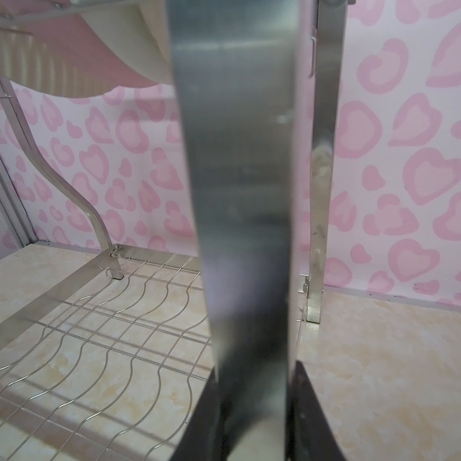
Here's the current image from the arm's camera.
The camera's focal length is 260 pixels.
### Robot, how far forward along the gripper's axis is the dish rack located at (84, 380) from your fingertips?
around 0.156 metres

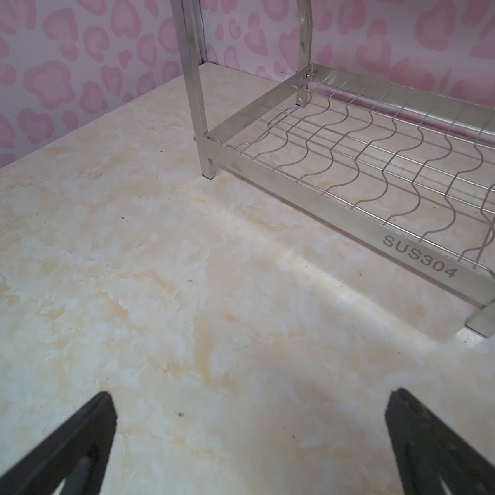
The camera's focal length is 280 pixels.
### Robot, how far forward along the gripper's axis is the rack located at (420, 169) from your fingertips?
around 0.359 metres

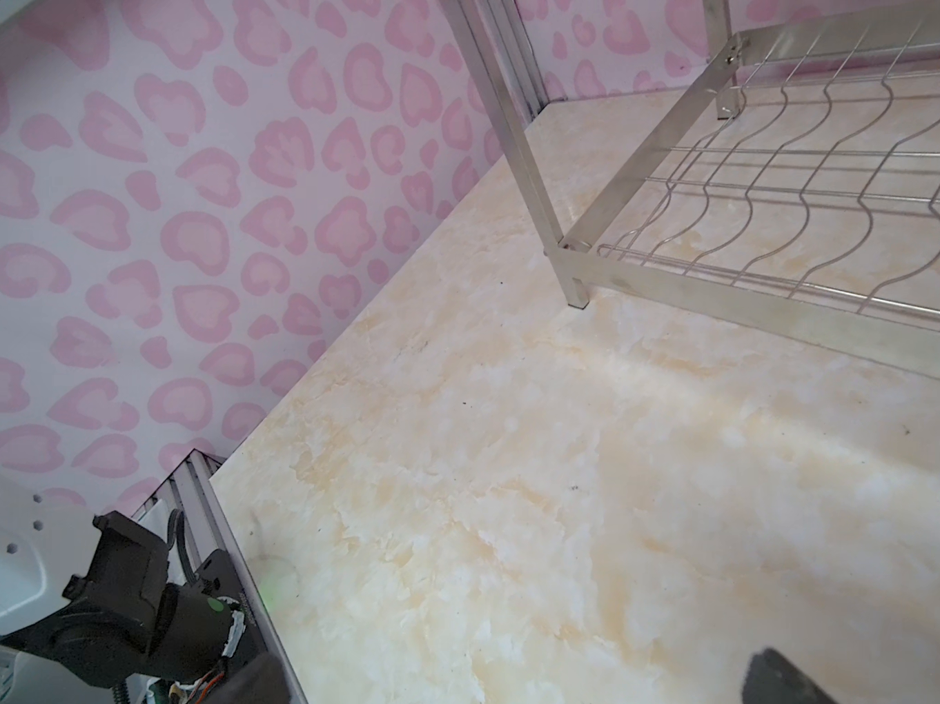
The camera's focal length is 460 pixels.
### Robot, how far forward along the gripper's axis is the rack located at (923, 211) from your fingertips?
around 0.290 metres

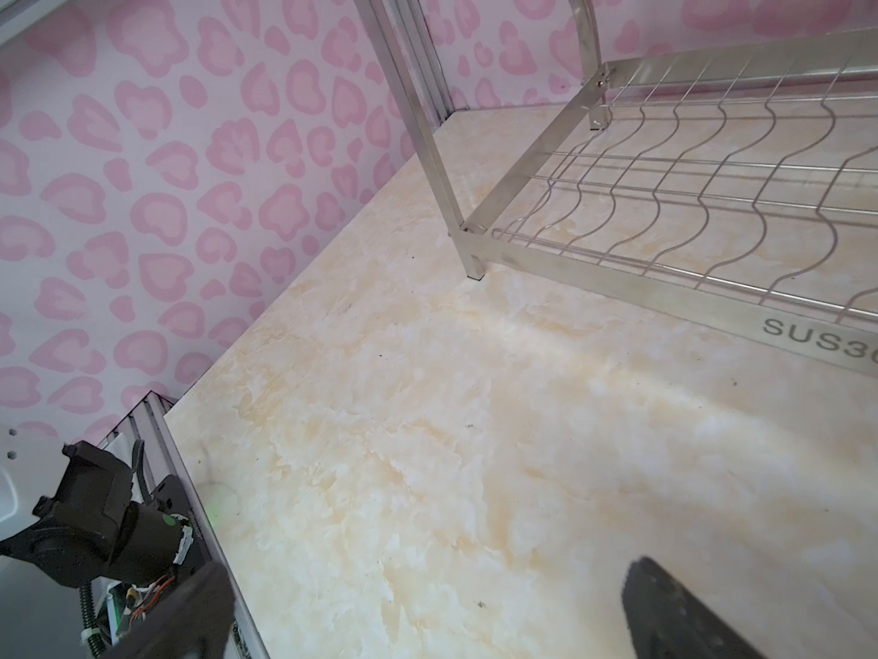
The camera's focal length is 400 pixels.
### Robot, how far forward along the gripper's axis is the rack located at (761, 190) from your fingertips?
around 0.308 metres

